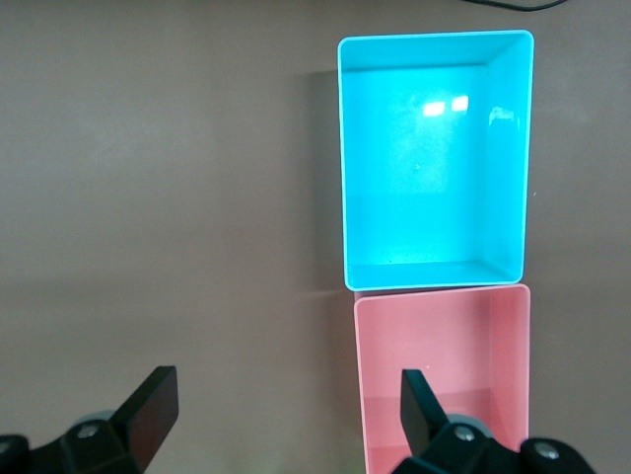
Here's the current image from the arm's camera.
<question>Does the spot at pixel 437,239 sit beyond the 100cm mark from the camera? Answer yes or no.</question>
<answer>no</answer>
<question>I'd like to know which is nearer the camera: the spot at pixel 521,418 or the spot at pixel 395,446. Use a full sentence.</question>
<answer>Looking at the spot at pixel 521,418 and the spot at pixel 395,446, the camera sits closer to the spot at pixel 521,418.</answer>
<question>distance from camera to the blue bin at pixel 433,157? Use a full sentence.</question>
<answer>The depth at the blue bin at pixel 433,157 is 58.4cm.</answer>
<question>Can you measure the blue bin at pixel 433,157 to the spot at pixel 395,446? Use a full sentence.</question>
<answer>The estimated distance from the spot at pixel 395,446 to the blue bin at pixel 433,157 is 49.7cm.</answer>
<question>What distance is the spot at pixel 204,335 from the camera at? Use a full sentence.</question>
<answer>Relative to the camera, the spot at pixel 204,335 sits at a depth of 62.9cm.</answer>
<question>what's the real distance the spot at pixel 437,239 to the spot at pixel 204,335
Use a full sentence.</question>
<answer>In the real scene, the spot at pixel 437,239 and the spot at pixel 204,335 are separated by 40.9cm, point to point.</answer>
